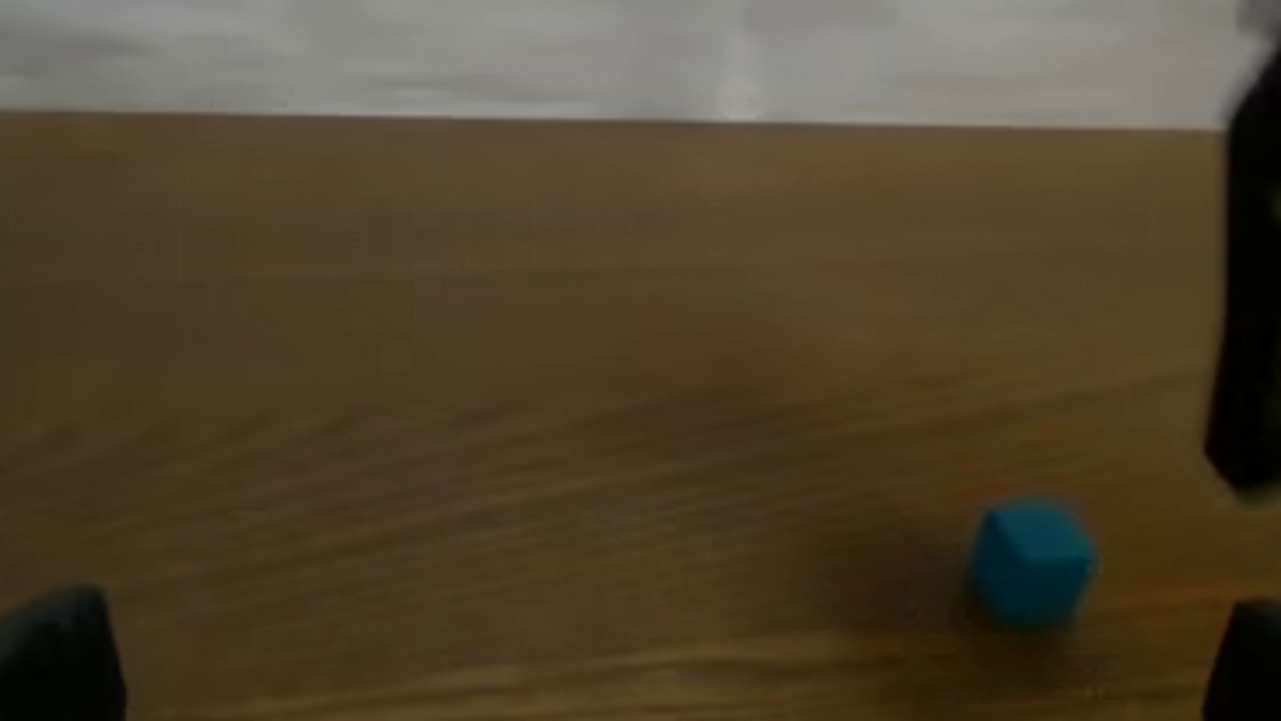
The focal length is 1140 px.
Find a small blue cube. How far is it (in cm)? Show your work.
Location: (1030, 554)
Edge pixels: (1032, 502), (1032, 628)
Span in the image = 628 − 502 = 126 px
True span ≈ 3.9 cm
Depth = focal length × true span ÷ span in the image = 1140 × 3.9 ÷ 126 = 35.3 cm
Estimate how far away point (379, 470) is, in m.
0.381
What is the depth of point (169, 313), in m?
0.442
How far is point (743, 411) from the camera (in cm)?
44.0
